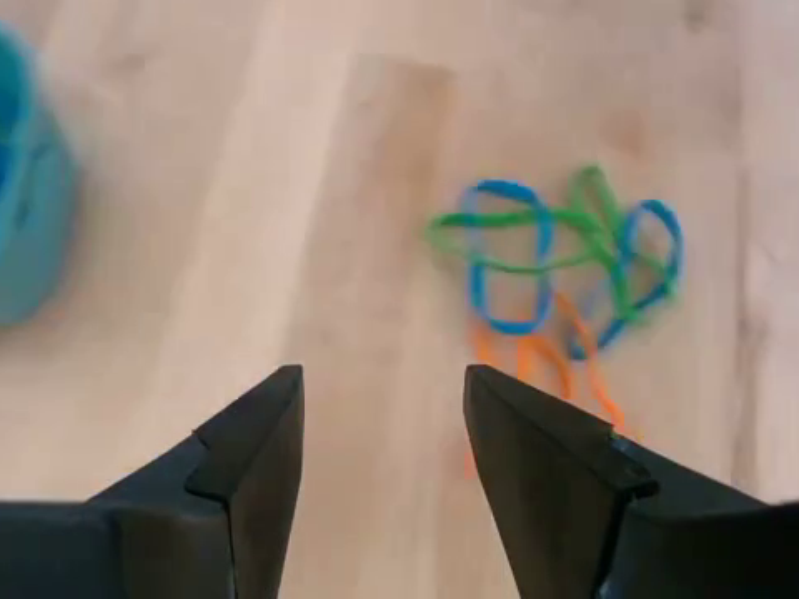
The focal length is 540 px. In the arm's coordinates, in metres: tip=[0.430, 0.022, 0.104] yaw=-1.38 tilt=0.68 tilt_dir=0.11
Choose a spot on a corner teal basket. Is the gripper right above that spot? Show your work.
Corner teal basket: pixel (7, 283)
Going straight down, the gripper lands at: (345, 441)
Gap right in the image ≈ -0.118 m
Gap up in the image ≈ 0.048 m
Image right, in the arm's axes = (cos(yaw), sin(yaw)) = (cos(-1.38), sin(-1.38)) = (0.190, -0.982)
Image up, in the arm's axes = (-sin(yaw), cos(yaw)) = (0.982, 0.190)
Move = gap right × image right + gap up × image up = -0.118 × (0.190, -0.982) + 0.048 × (0.982, 0.190) = (0.025, 0.125) m
Target = tip + move = (0.430, 0.022) + (0.025, 0.125) = (0.455, 0.147) m
Distance to move = √(0.025² + 0.125²) = 0.127 m
Lined up (within 0.02 m)? 0.127 ≥ 0.02, so no
